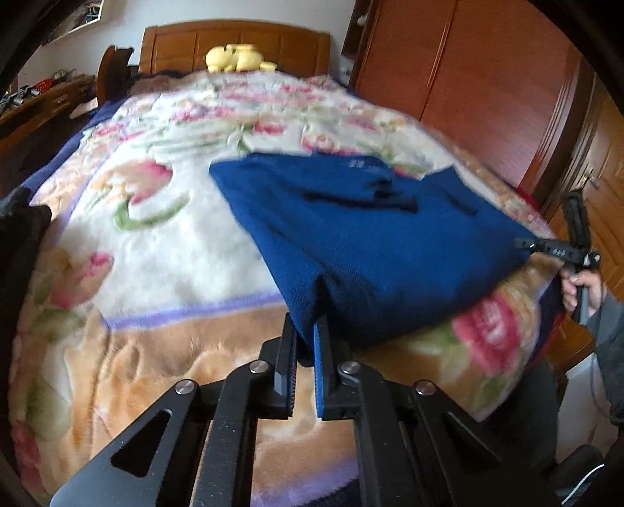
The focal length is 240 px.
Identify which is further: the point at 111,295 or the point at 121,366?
the point at 111,295

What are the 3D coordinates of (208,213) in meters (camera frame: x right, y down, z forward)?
(-0.114, -0.056, 0.258)

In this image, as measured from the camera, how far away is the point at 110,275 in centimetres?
17.5

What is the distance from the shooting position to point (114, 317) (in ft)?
0.489

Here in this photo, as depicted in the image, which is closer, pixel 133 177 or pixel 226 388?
pixel 226 388

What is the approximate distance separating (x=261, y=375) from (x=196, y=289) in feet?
0.462

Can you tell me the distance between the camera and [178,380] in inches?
4.95

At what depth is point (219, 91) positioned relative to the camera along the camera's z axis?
33.41 inches

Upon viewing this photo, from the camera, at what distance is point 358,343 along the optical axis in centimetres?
15.5

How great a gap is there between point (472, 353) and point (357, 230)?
6.47 inches

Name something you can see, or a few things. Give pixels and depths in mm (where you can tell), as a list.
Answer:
- blue garment [374, 242]: 208 mm
- yellow plush toy [237, 59]

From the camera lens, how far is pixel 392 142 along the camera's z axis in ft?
2.079

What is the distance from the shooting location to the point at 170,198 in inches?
10.52

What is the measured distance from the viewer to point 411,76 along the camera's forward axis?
95.9cm

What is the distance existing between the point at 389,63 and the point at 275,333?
165.3 centimetres

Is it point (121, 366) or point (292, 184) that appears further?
point (292, 184)

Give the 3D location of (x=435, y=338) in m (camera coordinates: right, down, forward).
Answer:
(0.115, 0.068, 0.186)

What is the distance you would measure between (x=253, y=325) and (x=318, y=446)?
10.0 cm
